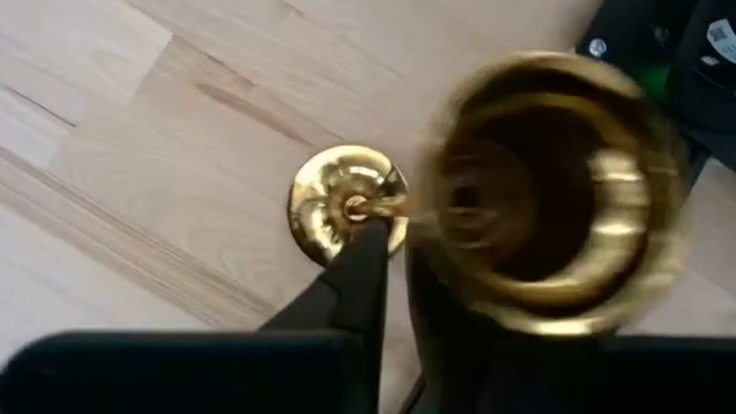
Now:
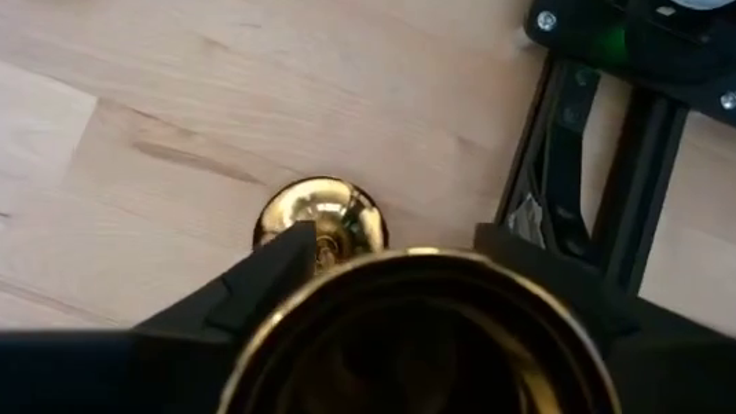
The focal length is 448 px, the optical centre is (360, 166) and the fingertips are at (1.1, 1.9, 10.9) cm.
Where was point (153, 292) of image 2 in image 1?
[191, 221]
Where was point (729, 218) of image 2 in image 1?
[723, 263]
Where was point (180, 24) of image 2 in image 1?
out of view
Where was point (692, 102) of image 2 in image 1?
[713, 149]
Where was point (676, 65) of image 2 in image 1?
[706, 112]
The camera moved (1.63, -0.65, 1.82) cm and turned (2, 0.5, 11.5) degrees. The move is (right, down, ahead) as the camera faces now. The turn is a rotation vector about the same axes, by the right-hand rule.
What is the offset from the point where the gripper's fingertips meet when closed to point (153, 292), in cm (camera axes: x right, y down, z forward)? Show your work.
Same point in image 1: (191, 221)
Lens distortion: small
With the camera's turn undone = (191, 221) rotated by (-2, -0.5, -11.5) degrees = (202, 270)
Disparity in x = 202 - 153 = 49 px
Pixels from centre = 202 - 360 = -158 px
Depth = (focal length * move right - pixels from centre * move ahead) / disparity = (448 * 1.63 - (-158) * 1.82) / 49 = (730.24 - (-287.56)) / 49 = 1017.8 / 49 = 20.8 cm
Right of the camera = (x - centre x) * depth / focal length = (153 - 360) * 20.8 / 448 = -9.6 cm
Down from the camera = (y - centre y) * depth / focal length = (292 - 166) * 20.8 / 448 = 5.9 cm
Offset = (right, down, depth) - fingertips = (-9.6, 5.9, 20.8) - (1.1, 1.9, 10.9) = (-10.7, 4.0, 9.9) cm
If I closed now, would that point be between the fingertips? no
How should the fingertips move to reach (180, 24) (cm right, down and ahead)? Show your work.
Same point in image 1: out of view, so can't triangulate
Depth by eye: about 22.0 cm
Right of the camera = (x - centre x) * depth / focal length = (180 - 360) * 22.0 / 448 = -8.8 cm
Down from the camera = (y - centre y) * depth / focal length = (24 - 166) * 22.0 / 448 = -7.0 cm
Offset = (right, down, depth) - fingertips = (-8.8, -7.0, 22.0) - (1.1, 1.9, 10.9) = (-9.9, -8.9, 11.1) cm
If I closed now, would that point be between the fingertips? no
